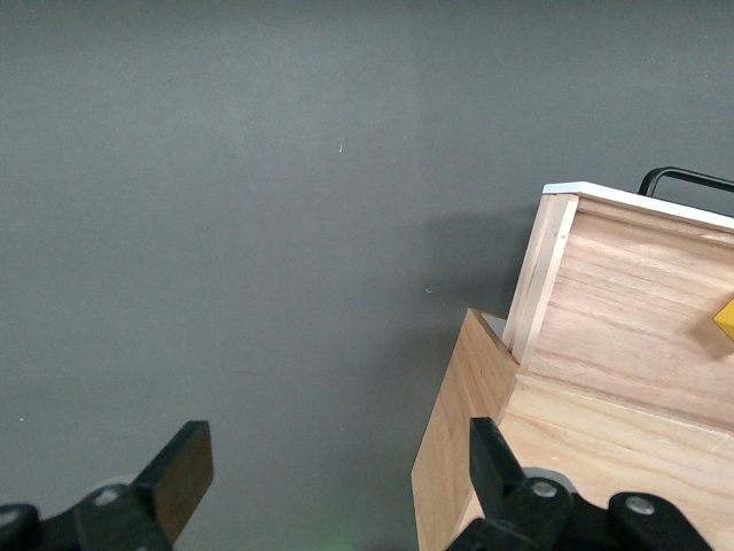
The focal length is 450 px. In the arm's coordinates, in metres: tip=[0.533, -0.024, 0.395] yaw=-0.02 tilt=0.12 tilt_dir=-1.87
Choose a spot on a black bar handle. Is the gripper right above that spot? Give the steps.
Black bar handle: at (684, 175)
Spot straight below the gripper: (372, 264)
Error right in the picture ≈ 0.287 m
Error up in the picture ≈ 0.101 m
Picture right, in the arm's axes = (cos(yaw), sin(yaw)) = (cos(-0.02), sin(-0.02)) = (1.000, -0.020)
Picture up, in the arm's axes = (-sin(yaw), cos(yaw)) = (0.020, 1.000)
Move = error right × picture right + error up × picture up = 0.287 × (1.000, -0.020) + 0.101 × (0.020, 1.000) = (0.289, 0.095) m
New position = tip + move = (0.533, -0.024) + (0.289, 0.095) = (0.822, 0.071) m
Length of the move = √(0.289² + 0.095²) = 0.304 m
Lined up (within 0.02 m)? 0.304 ≥ 0.02, so no
